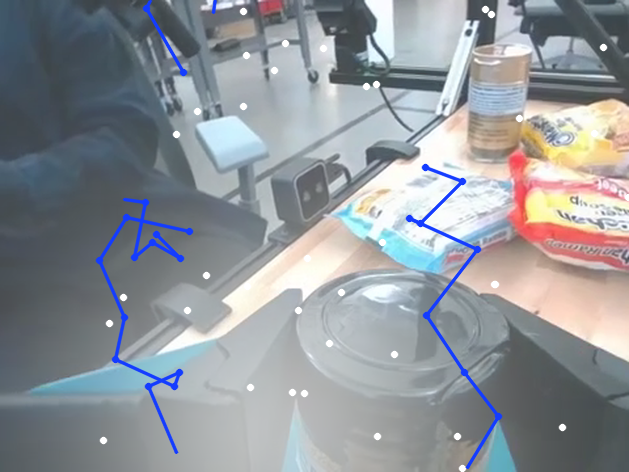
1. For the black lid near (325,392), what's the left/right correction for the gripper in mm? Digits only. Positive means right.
-15
